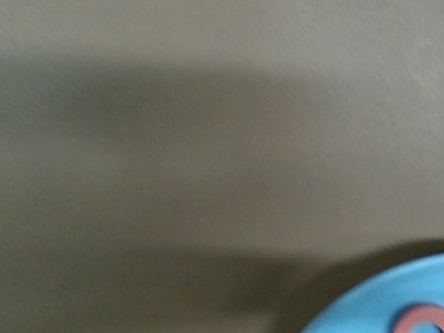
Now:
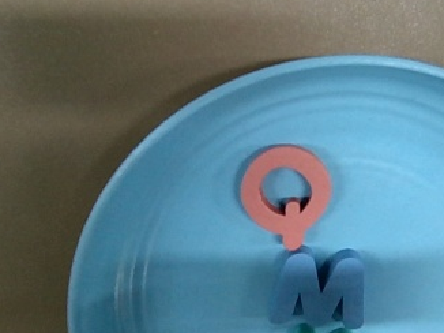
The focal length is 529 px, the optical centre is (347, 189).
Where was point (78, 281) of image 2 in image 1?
out of view
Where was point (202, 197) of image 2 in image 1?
out of view
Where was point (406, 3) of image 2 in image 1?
out of view
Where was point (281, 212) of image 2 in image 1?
out of view
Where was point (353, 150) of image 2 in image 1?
out of view
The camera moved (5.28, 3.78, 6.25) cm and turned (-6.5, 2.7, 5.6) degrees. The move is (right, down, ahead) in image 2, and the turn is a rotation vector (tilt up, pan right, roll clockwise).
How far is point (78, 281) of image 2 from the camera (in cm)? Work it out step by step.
Same point in image 1: out of view, so can't triangulate
Estimated depth ≈ 17.5 cm
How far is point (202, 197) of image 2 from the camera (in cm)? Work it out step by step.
Same point in image 1: out of view, so can't triangulate
Estimated depth ≈ 19.2 cm
